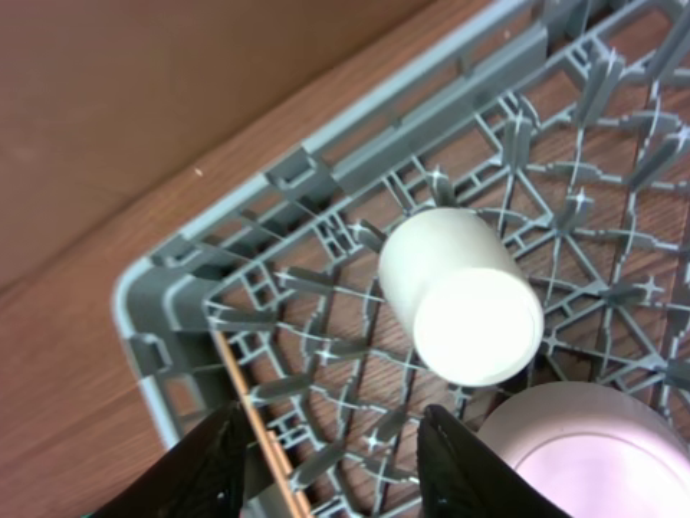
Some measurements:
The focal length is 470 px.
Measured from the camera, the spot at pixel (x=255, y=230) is 0.33 m away.
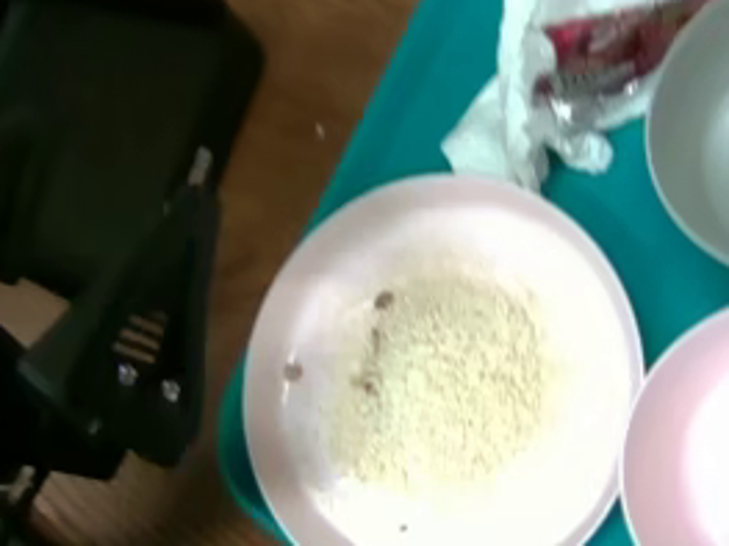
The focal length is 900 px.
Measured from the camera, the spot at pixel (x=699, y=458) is 0.34 m away.
